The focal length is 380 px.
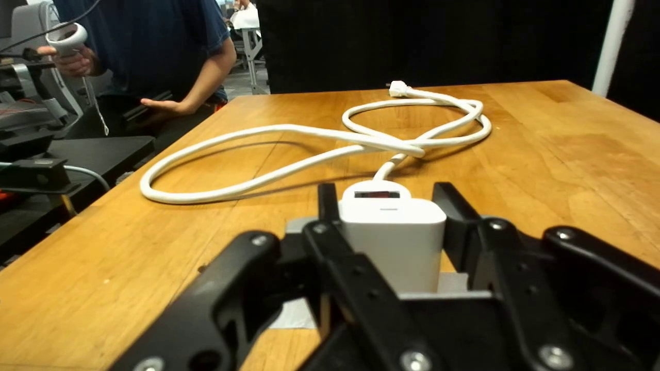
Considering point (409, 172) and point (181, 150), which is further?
point (181, 150)

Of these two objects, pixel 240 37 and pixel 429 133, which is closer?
pixel 429 133

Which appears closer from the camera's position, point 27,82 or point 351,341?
point 351,341

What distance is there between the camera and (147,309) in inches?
9.11

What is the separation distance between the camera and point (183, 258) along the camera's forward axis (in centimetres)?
27.6

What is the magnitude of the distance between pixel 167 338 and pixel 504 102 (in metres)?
0.601

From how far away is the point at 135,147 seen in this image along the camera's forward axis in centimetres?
49.5

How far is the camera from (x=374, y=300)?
8.2 cm

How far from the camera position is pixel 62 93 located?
6.972 ft

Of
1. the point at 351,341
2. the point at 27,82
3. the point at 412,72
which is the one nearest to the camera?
the point at 351,341

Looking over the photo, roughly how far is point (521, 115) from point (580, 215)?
10.18 inches

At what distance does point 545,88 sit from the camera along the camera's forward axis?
62.7cm

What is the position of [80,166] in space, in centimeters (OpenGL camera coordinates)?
(-29.5, 2.5, -44.6)

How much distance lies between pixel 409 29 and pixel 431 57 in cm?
7.0

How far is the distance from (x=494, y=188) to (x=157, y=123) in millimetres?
1133

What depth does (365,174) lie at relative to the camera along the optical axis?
382 mm

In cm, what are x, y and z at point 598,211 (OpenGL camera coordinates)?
(20.6, -1.8, -29.3)

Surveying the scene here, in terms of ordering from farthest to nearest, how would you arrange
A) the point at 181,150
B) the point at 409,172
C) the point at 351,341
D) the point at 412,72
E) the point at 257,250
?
the point at 412,72
the point at 181,150
the point at 409,172
the point at 257,250
the point at 351,341

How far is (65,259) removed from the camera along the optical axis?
28.4cm

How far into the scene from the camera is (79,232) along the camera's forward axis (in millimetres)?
319

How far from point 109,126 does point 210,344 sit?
1.292 meters

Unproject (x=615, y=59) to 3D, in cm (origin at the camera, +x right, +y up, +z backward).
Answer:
(50.5, 22.8, -67.4)

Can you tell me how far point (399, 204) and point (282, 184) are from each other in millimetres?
225
